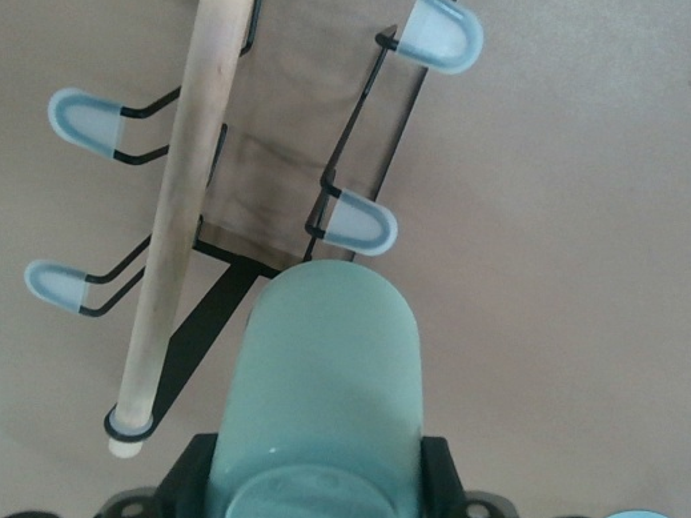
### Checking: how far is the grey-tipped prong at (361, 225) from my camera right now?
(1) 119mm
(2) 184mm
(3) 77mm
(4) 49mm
2

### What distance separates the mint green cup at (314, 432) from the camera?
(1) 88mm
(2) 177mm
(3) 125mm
3

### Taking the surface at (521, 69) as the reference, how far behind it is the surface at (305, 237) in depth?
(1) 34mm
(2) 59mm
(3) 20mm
2

